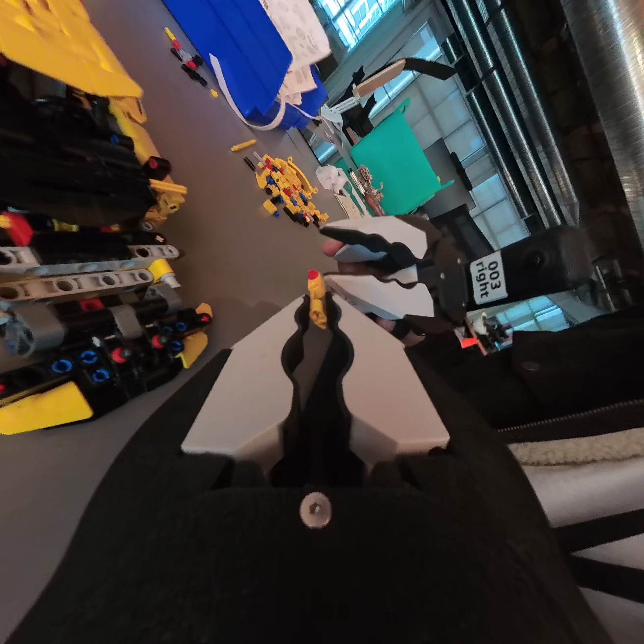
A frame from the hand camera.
Pixel column 60, row 461: more than 2 inches from the lens or not?
yes
camera to pixel column 620, row 631 distance pls
[inches] A rough figure will do. Tell me briefly.
The depth is 6 inches.
How far apart, point to point, are pixel column 215, row 61 and pixel column 626, row 184? [inches] A rough figure will do. Tell me briefly.
Roughly 166 inches in a straight line.
Straight-line distance, pixel column 228, row 199 to pixel column 620, row 631? [inches] A rough figure will do. Tell me briefly.
Approximately 16 inches.
If I'm looking through this camera, how far away is pixel column 215, row 61? [inches] A rough figure will do. Tell me briefly.
Looks like 14 inches.
Depth check: is pixel column 401, row 361 in front of pixel column 228, row 199 from the camera's point of view?
yes
